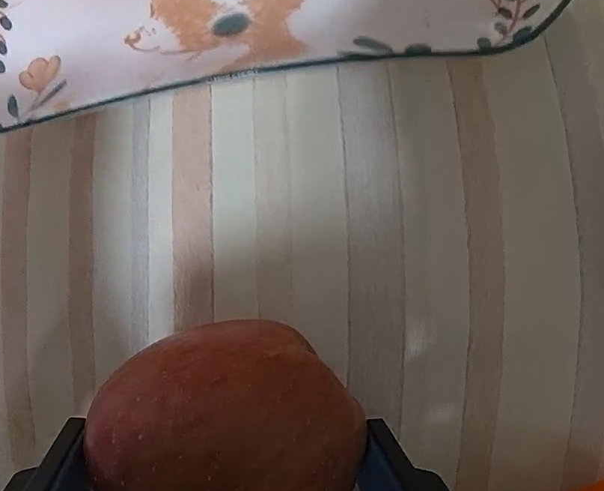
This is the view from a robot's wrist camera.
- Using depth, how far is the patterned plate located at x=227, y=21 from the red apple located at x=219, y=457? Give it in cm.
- 13.8 cm
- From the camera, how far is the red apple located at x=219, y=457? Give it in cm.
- 8.3 cm
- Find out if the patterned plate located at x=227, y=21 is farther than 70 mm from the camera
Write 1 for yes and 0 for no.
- 1
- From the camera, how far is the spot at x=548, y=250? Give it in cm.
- 13.5 cm
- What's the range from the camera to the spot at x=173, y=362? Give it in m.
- 0.096 m
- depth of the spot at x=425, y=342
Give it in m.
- 0.138 m
